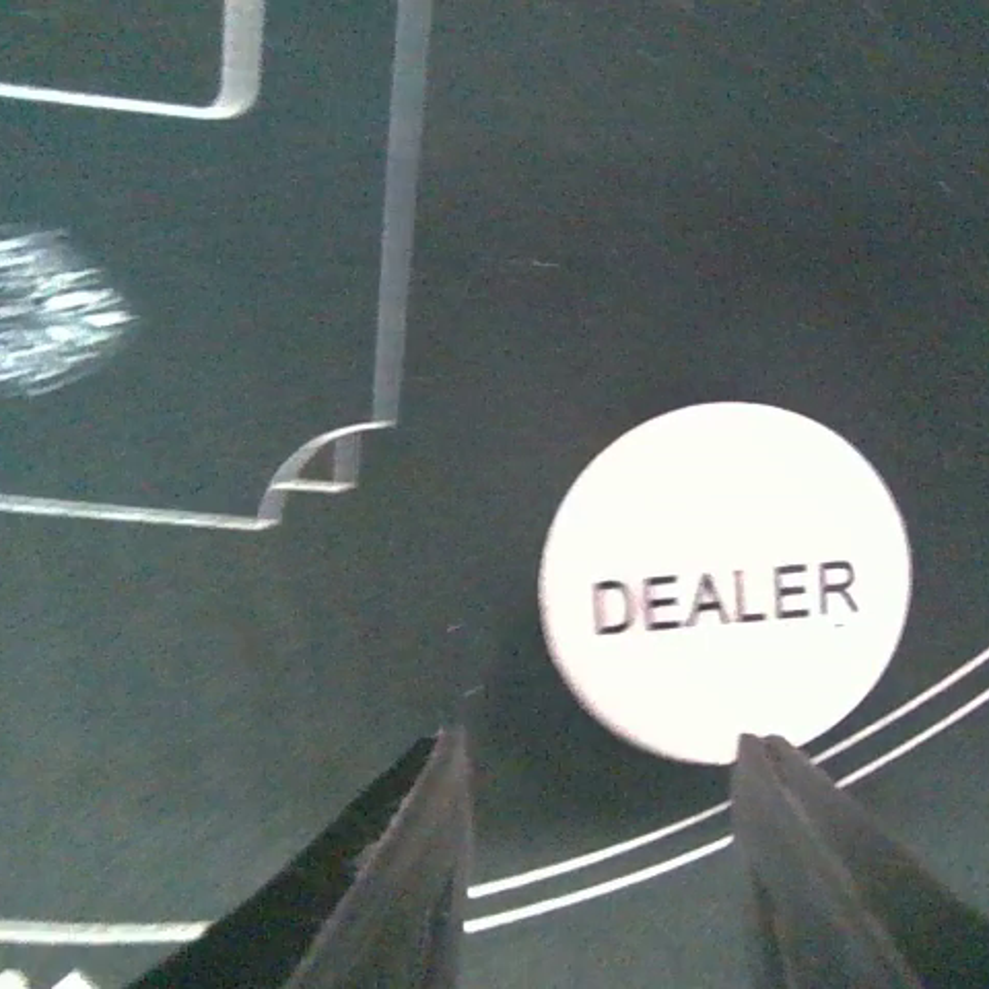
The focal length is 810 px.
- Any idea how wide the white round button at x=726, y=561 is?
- 4.9 centimeters.
